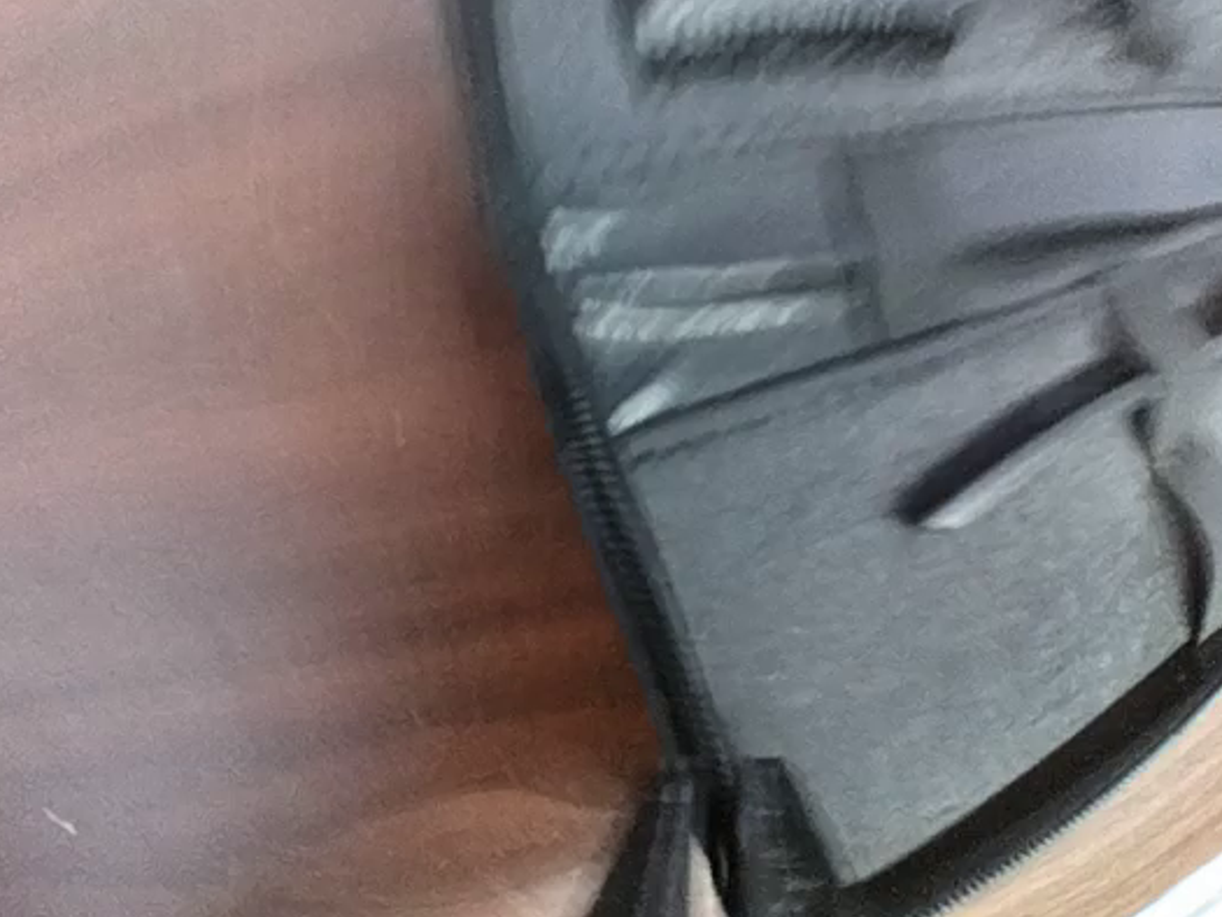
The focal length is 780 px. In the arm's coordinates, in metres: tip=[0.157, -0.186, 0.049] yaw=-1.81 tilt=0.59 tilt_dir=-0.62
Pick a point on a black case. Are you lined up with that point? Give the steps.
Black case: pixel (960, 350)
Going straight down, the gripper lands at: (669, 711)
Offset right in the image ≈ 0.058 m
Offset up in the image ≈ 0.066 m
Image right, in the arm's axes = (cos(yaw), sin(yaw)) = (cos(-1.81), sin(-1.81)) = (-0.237, -0.972)
Image up, in the arm's axes = (-sin(yaw), cos(yaw)) = (0.972, -0.237)
Move = offset right × image right + offset up × image up = 0.058 × (-0.237, -0.972) + 0.066 × (0.972, -0.237) = (0.050, -0.072) m
Target = tip + move = (0.157, -0.186) + (0.050, -0.072) = (0.207, -0.258) m
Length of the move = √(0.050² + (-0.072)²) = 0.088 m
Lined up (within 0.02 m)? 0.088 ≥ 0.02, so no
